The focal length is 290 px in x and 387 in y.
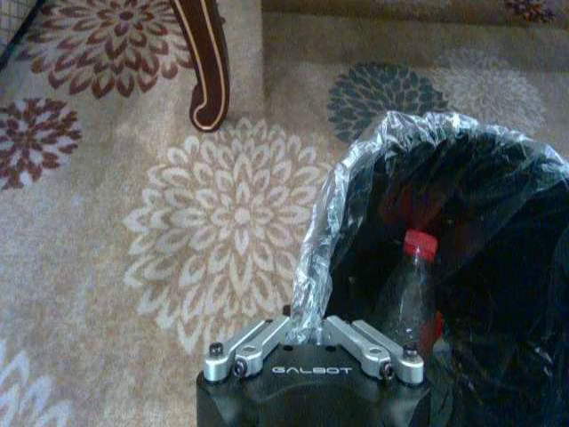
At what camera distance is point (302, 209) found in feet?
1.948

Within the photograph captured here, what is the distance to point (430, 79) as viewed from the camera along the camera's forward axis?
840 millimetres

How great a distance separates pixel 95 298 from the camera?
18.82 inches

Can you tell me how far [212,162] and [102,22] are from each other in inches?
20.55

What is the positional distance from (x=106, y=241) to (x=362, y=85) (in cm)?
67.9

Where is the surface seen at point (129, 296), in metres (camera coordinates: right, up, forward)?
(-0.268, -0.107, 0.485)

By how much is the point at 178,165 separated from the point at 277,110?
0.263 m

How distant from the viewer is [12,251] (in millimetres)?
502

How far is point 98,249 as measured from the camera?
20.35 inches

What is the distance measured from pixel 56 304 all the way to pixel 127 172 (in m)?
0.225

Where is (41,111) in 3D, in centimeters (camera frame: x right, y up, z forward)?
(-56.0, 17.2, 65.2)

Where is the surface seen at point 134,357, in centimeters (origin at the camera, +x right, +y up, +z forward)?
(-23.8, -16.8, 44.4)

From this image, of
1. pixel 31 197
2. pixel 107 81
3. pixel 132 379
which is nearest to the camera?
pixel 132 379

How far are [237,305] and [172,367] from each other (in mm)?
122

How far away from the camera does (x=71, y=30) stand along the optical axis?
0.791 meters

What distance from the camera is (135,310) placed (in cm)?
47.6

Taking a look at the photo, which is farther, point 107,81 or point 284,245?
point 107,81

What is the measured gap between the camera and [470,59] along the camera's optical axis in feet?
2.975

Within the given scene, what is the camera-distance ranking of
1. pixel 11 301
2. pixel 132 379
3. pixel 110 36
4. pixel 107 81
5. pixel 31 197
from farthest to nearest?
pixel 110 36
pixel 107 81
pixel 31 197
pixel 11 301
pixel 132 379

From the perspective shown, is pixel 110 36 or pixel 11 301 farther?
pixel 110 36

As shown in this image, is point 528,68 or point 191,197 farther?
point 528,68

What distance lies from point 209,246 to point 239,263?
0.064 m

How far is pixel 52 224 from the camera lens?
0.531 meters
